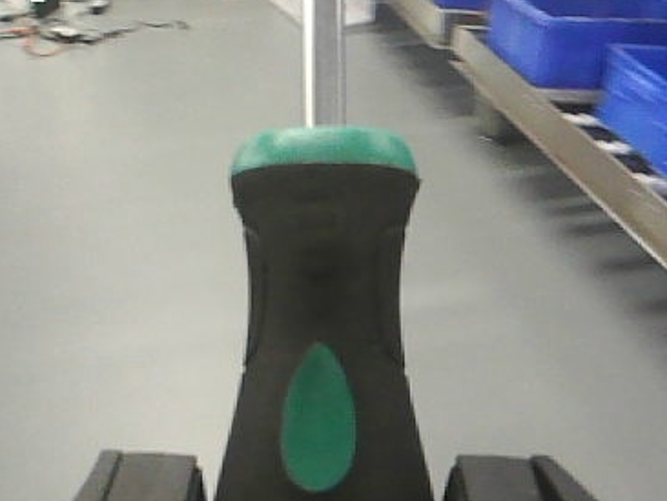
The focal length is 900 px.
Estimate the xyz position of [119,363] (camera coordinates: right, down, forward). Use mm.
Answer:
(-442, 234, 1852)

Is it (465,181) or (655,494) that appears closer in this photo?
(655,494)

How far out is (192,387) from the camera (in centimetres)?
178.0

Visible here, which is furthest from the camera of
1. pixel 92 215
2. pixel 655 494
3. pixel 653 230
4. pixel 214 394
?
pixel 92 215

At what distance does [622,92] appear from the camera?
6.100 feet

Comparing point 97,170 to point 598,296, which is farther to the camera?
point 97,170

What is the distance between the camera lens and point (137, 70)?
3.28 metres

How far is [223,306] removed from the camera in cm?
201.1

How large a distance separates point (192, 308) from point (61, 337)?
0.29 meters

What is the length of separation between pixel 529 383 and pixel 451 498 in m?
1.71

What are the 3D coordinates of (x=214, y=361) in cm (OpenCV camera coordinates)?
(-24.6, 22.9, 184.4)

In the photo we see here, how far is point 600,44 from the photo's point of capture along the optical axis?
205.5 centimetres

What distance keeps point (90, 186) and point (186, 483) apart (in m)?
2.51

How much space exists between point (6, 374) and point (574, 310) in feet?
3.95

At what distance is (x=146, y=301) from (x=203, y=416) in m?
0.43

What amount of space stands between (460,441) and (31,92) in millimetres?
2158

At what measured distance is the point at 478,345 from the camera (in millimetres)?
1867

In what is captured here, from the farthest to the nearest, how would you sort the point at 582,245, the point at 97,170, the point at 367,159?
the point at 97,170, the point at 582,245, the point at 367,159

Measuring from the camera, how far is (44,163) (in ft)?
8.71

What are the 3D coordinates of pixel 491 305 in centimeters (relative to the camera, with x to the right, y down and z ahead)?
(34.9, 12.1, 199.0)

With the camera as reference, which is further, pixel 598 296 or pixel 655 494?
pixel 598 296

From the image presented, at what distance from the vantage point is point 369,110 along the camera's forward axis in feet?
9.59

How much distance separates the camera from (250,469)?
110mm
